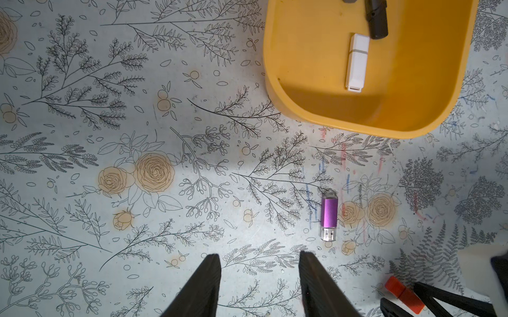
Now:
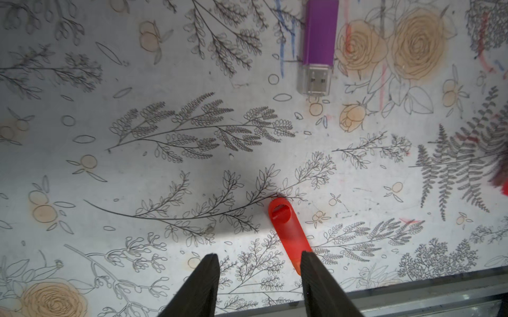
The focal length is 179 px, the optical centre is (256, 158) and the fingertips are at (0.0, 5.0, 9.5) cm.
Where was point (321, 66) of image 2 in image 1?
[331, 228]
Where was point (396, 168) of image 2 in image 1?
[377, 274]
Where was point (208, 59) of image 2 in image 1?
[274, 223]
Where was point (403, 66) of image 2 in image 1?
[374, 220]
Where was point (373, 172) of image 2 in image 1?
[364, 277]
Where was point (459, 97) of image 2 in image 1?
[409, 234]
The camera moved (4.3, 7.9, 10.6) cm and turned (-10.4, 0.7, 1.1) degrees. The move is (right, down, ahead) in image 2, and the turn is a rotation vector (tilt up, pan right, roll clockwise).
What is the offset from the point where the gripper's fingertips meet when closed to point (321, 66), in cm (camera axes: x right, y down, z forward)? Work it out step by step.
Same point in image 1: (331, 228)
Lens distortion: small, but non-square pixels can throw off triangulation
Depth ≈ 9.8 cm
Right of the camera ≈ 3.6 cm
Down from the camera ≈ -4.8 cm
From the fingertips = (right, down, depth) - fingertips = (3.6, -4.8, 9.8) - (0.0, 5.0, 9.5) = (3.6, -9.8, 0.3) cm
Between the fingers? no
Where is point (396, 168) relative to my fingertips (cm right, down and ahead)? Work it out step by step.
Same point in image 1: (377, 274)
Lens distortion: small, but non-square pixels can throw off triangulation
Depth ≈ 12.7 cm
Right of the camera = (x - centre x) × depth / focal length = (396 - 256) × 12.7 / 179 = 9.9 cm
Down from the camera = (y - centre y) × depth / focal length = (168 - 158) × 12.7 / 179 = 0.7 cm
From the fingertips = (right, down, depth) - fingertips = (9.9, 0.7, 12.7) - (0.0, 5.0, 9.5) = (9.9, -4.3, 3.2) cm
Between the fingers? no
